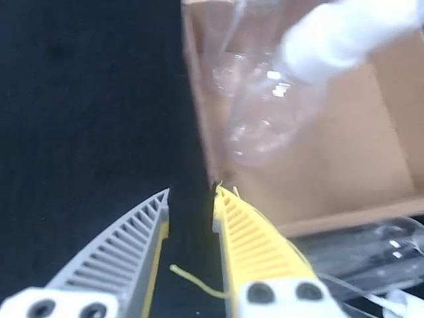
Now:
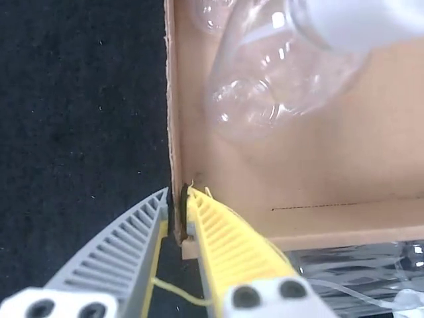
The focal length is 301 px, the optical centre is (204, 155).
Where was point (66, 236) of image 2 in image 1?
hidden
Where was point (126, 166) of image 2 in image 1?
hidden
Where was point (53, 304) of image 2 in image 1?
on the gripper
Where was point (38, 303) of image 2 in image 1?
on the gripper
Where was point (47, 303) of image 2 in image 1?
on the gripper
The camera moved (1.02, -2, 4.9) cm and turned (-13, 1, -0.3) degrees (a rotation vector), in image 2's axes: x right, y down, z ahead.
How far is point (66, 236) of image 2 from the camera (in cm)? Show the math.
In image 1: hidden, so can't triangulate
Depth: about 16.0 cm
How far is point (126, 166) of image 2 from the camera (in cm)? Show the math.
In image 1: hidden, so can't triangulate
Depth: about 16.5 cm
